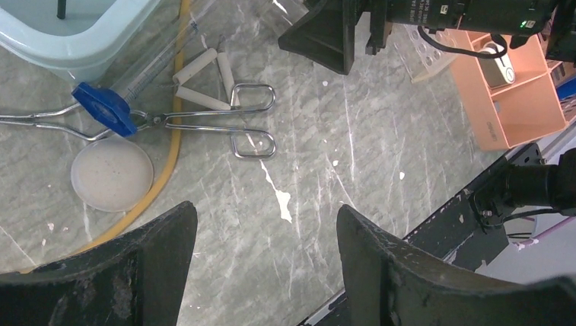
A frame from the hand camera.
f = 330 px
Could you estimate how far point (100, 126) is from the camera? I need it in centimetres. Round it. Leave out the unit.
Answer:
28
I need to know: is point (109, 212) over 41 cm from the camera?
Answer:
No.
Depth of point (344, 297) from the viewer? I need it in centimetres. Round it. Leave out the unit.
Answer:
38
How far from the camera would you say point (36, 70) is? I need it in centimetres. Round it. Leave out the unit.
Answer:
26
